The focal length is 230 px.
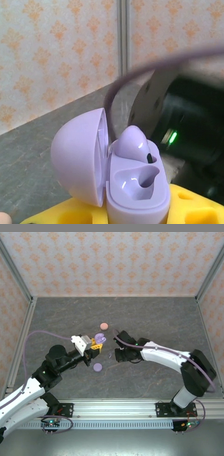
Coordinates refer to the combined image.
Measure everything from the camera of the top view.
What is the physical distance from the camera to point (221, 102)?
5.89 inches

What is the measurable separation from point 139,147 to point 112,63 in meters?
0.86

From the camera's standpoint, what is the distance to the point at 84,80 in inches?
33.01

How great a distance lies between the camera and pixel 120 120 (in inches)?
26.39

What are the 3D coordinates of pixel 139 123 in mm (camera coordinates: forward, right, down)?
(172, 20, 8)

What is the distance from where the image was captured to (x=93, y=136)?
0.227 feet

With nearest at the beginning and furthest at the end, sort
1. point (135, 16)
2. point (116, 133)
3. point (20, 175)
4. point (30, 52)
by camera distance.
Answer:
point (20, 175) → point (116, 133) → point (30, 52) → point (135, 16)

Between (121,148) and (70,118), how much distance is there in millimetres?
614

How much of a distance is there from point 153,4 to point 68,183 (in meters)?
0.82

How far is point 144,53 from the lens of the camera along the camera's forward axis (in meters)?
0.88

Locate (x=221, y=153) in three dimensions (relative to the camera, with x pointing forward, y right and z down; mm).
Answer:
(161, 80, 31)

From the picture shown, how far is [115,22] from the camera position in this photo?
0.86 m

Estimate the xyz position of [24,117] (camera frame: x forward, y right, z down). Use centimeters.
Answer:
(70.1, -25.5, 1.7)

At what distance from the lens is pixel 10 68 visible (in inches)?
24.75

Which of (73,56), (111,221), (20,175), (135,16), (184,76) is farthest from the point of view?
(135,16)

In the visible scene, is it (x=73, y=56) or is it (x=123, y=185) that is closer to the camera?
(x=123, y=185)

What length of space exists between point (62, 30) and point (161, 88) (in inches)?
24.73

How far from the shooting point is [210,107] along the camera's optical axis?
0.496ft

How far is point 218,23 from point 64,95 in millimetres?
535

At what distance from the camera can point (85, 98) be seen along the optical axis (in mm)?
794

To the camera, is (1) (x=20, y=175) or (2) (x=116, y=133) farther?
(2) (x=116, y=133)

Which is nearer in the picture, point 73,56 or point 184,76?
point 184,76

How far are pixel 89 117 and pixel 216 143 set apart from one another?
111 mm
